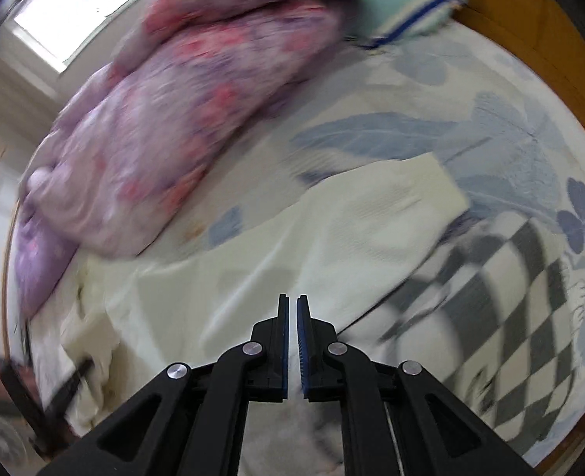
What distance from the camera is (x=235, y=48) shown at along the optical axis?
0.283 metres

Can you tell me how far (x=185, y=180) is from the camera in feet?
1.164

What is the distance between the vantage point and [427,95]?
31.8cm

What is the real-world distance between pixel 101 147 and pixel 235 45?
12.98 inches

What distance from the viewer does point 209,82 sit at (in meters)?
0.293

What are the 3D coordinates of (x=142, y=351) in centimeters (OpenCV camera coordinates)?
(-25.9, 19.6, 32.2)

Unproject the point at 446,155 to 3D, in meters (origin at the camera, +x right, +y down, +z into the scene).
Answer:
(0.225, -0.121, 0.283)

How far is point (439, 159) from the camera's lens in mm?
285

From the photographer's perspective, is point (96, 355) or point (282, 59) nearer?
point (96, 355)

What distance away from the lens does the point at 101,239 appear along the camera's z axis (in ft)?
1.322

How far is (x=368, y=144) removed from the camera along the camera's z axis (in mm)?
322

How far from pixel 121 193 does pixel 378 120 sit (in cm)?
45.0

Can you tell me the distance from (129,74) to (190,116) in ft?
1.068

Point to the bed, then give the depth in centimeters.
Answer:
(423, 121), 30.7 centimeters

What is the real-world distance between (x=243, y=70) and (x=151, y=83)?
0.183 meters

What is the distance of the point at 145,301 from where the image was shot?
352 millimetres

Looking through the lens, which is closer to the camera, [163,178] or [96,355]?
[96,355]

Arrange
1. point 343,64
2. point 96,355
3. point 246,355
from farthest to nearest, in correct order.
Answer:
point 343,64 > point 96,355 > point 246,355
